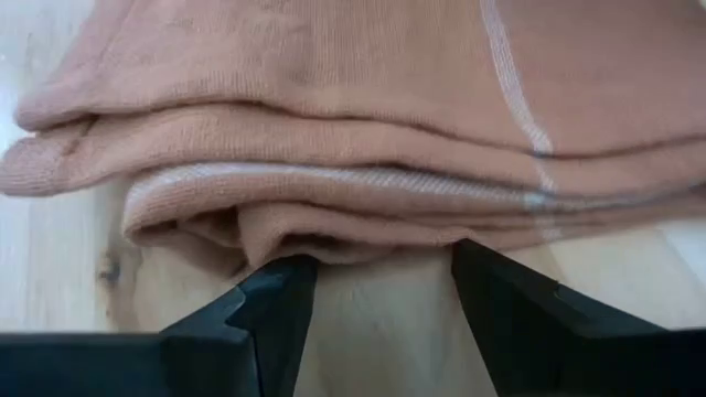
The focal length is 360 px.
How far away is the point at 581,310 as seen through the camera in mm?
65

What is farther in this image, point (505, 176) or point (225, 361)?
point (505, 176)

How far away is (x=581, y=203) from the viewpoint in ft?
0.338

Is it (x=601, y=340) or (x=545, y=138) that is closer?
(x=601, y=340)

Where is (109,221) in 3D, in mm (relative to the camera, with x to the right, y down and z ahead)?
(-81, 7, 118)

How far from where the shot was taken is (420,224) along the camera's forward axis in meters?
0.101

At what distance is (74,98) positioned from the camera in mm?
94

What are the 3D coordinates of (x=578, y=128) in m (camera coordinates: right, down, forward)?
(0.068, -0.021, 0.107)

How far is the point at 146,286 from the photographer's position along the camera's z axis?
0.360 ft

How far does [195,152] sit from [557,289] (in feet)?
0.281

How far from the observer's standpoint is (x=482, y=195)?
0.097 m

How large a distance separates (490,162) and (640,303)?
0.210 feet

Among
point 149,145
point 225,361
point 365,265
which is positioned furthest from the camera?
point 365,265

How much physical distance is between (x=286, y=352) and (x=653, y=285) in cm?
10.9

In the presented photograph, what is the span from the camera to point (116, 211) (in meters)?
0.119

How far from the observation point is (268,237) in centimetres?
8.9

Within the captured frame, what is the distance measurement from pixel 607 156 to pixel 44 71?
20.6cm

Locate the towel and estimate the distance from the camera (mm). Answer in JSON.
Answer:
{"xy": [364, 132], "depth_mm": 93}
